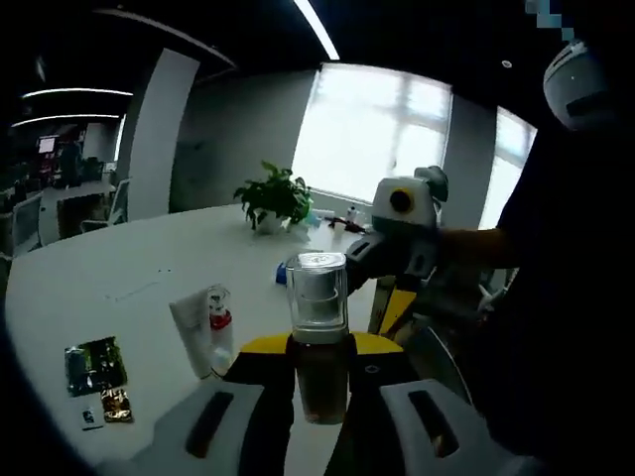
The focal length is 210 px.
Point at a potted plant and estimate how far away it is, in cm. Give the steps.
Pixel: (276, 198)
Edge pixels: (252, 223), (293, 179)
Apparent size = sqrt((293 - 252)^2 + (223 - 179)^2) = 60 px
Physical size ≈ 30.6 cm
Depth = focal length * physical size / apparent size = 210 * 30.6 / 60 = 107.1 cm
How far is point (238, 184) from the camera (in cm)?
278.7
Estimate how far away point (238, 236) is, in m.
0.945
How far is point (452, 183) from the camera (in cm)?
203.6
